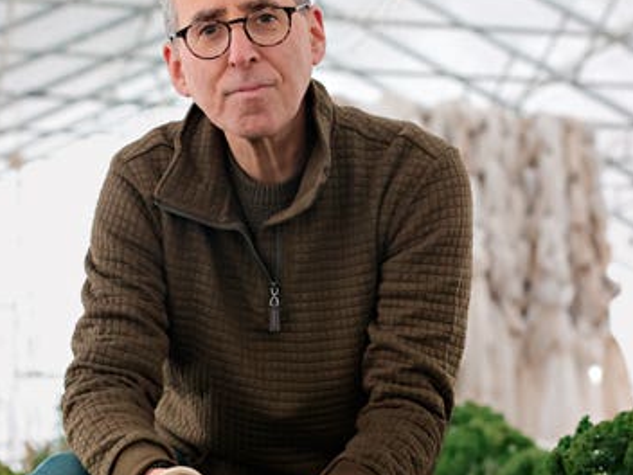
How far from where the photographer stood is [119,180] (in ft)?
5.73

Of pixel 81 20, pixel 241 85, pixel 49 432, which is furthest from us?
pixel 81 20

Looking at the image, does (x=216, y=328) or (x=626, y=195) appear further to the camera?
(x=626, y=195)

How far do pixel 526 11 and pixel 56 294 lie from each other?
12.1 feet

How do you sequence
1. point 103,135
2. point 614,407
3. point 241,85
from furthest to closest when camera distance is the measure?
1. point 103,135
2. point 614,407
3. point 241,85

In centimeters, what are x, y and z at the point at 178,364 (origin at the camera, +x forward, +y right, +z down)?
(178, -18, 17)

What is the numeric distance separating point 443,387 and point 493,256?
194 inches

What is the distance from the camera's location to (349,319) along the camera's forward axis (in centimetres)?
169

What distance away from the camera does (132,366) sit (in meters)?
1.64

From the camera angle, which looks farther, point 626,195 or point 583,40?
point 626,195

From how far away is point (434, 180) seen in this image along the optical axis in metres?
1.70

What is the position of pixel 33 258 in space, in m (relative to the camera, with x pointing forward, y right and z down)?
(9.40, -1.97, 0.14)

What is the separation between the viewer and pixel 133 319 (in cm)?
165

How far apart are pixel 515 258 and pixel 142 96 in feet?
17.5

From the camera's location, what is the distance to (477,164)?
666 centimetres

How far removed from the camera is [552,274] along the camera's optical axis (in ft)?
21.9

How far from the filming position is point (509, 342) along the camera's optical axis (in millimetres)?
6471

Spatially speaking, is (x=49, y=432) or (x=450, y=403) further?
(x=49, y=432)

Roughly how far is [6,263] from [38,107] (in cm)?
121

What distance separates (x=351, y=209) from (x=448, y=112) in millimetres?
5028

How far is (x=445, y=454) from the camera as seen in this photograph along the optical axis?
2860 millimetres

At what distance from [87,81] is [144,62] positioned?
455 millimetres

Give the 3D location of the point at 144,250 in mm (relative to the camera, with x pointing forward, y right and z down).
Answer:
(1711, -217, 17)
